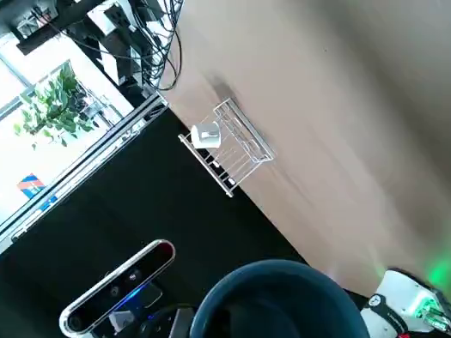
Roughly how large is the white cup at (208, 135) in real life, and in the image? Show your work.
Actual size ~ 8.6 cm
Edge pixels: (191, 135), (220, 135)
Size in pixels = 220 - 191 = 29 px
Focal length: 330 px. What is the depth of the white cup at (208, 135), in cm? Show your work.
Depth = focal length * actual size / size in pixels = 330 * 8.6 / 29 = 97.9 cm
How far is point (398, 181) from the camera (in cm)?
68.9
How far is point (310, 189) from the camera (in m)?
1.015
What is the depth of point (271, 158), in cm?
105.9
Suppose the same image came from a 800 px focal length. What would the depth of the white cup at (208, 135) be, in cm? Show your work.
Depth = focal length * actual size / size in pixels = 800 * 8.6 / 29 = 237.2 cm
